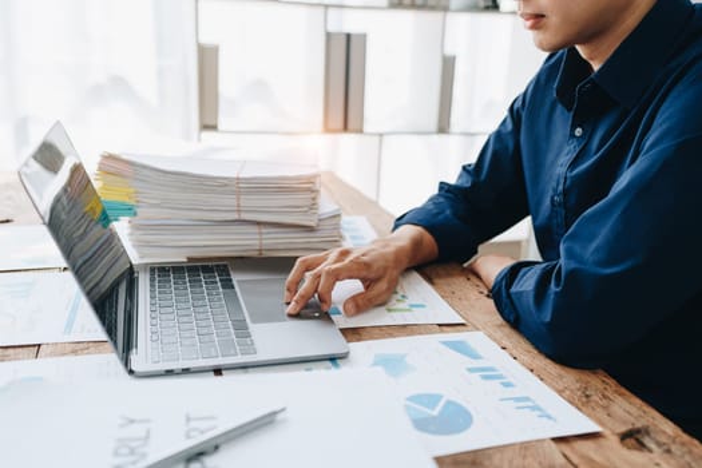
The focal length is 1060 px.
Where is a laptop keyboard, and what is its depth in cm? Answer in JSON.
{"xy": [195, 314], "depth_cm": 103.0}
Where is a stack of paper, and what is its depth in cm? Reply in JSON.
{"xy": [217, 206], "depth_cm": 121.2}
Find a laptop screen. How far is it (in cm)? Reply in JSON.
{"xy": [80, 230], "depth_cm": 97.0}
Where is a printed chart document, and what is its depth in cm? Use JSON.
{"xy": [460, 391], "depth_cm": 91.2}
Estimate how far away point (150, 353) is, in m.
0.941
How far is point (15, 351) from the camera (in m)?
0.965
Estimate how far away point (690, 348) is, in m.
1.130
